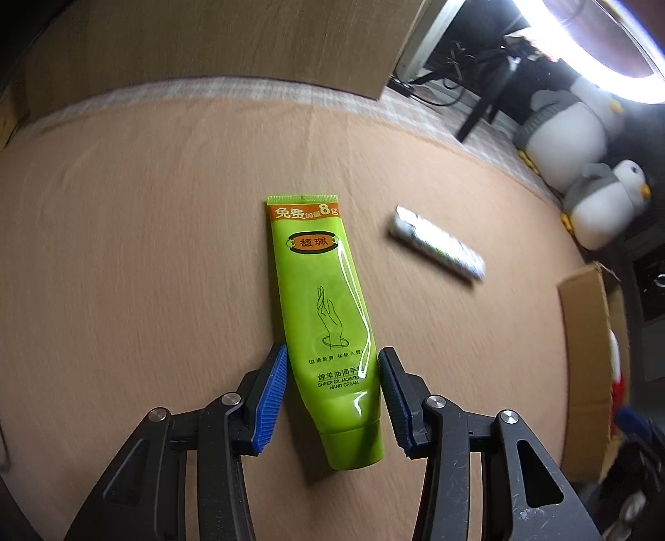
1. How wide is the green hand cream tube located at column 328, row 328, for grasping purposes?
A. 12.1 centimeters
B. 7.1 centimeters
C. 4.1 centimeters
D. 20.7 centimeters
C
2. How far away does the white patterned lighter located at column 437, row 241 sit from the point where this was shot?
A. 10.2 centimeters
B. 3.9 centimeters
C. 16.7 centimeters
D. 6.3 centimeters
C
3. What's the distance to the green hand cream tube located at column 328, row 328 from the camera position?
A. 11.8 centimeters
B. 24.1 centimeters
A
